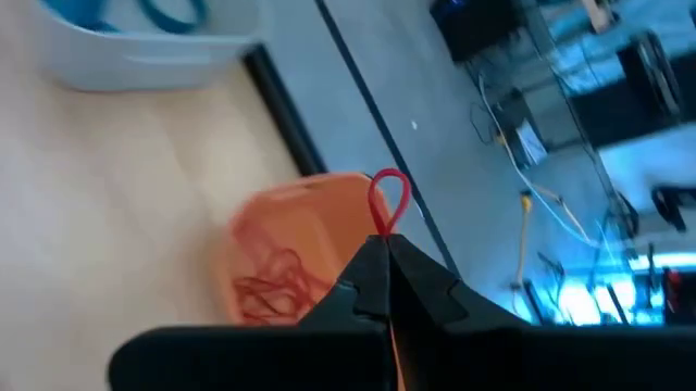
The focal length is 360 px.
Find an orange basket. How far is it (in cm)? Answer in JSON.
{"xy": [298, 231], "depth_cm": 33.2}
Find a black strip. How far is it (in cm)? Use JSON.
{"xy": [351, 65], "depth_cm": 179.0}
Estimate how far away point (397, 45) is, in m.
2.114
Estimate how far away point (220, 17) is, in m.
0.303
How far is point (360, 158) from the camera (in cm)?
165.9
